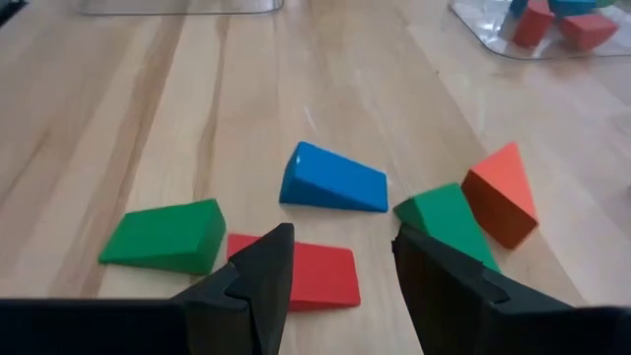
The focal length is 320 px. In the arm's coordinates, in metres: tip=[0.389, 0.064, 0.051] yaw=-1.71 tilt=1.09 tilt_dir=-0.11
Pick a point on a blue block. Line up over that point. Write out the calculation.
Blue block: at (330, 182)
Going straight down, the gripper lands at: (345, 293)
Gap right in the image ≈ -0.005 m
Gap up in the image ≈ 0.059 m
Image right, in the arm's axes = (cos(yaw), sin(yaw)) = (cos(-1.71), sin(-1.71)) = (-0.139, -0.990)
Image up, in the arm's axes = (-sin(yaw), cos(yaw)) = (0.990, -0.139)
Move = gap right × image right + gap up × image up = -0.005 × (-0.139, -0.990) + 0.059 × (0.990, -0.139) = (0.059, -0.003) m
Goal = tip + move = (0.389, 0.064) + (0.059, -0.003) = (0.448, 0.061) m
Length of the move = √(0.059² + (-0.003)²) = 0.059 m
Already lined up (within 0.02 m)? 0.059 ≥ 0.02, so no
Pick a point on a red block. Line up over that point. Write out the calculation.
Red block: at (315, 276)
Going straight down, the gripper lands at: (345, 293)
Gap right in the image ≈ -0.013 m
Gap up in the image ≈ 0.005 m
Image right, in the arm's axes = (cos(yaw), sin(yaw)) = (cos(-1.71), sin(-1.71)) = (-0.139, -0.990)
Image up, in the arm's axes = (-sin(yaw), cos(yaw)) = (0.990, -0.139)
Move = gap right × image right + gap up × image up = -0.013 × (-0.139, -0.990) + 0.005 × (0.990, -0.139) = (0.007, 0.012) m
Goal = tip + move = (0.389, 0.064) + (0.007, 0.012) = (0.396, 0.076) m
Length of the move = √(0.007² + 0.012²) = 0.014 m
Already lined up (within 0.02 m)? 0.014 < 0.02, so yes
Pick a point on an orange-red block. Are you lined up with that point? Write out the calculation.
Orange-red block: at (503, 192)
Going straight down, the gripper lands at: (345, 293)
Gap right in the image ≈ 0.081 m
Gap up in the image ≈ 0.043 m
Image right, in the arm's axes = (cos(yaw), sin(yaw)) = (cos(-1.71), sin(-1.71)) = (-0.139, -0.990)
Image up, in the arm's axes = (-sin(yaw), cos(yaw)) = (0.990, -0.139)
Move = gap right × image right + gap up × image up = 0.081 × (-0.139, -0.990) + 0.043 × (0.990, -0.139) = (0.031, -0.086) m
Goal = tip + move = (0.389, 0.064) + (0.031, -0.086) = (0.420, -0.022) m
Length of the move = √(0.031² + (-0.086)²) = 0.091 m
Lined up (within 0.02 m)? 0.091 ≥ 0.02, so no
